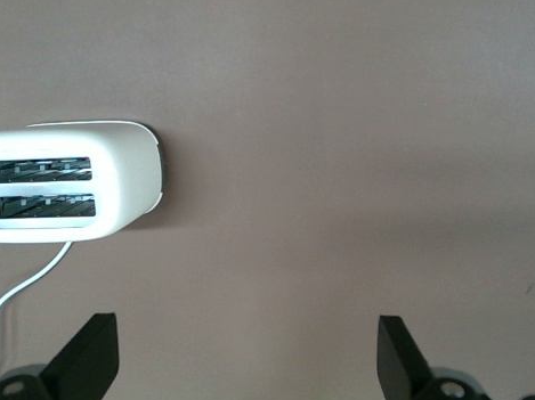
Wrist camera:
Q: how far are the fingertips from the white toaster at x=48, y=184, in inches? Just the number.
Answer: 17.2
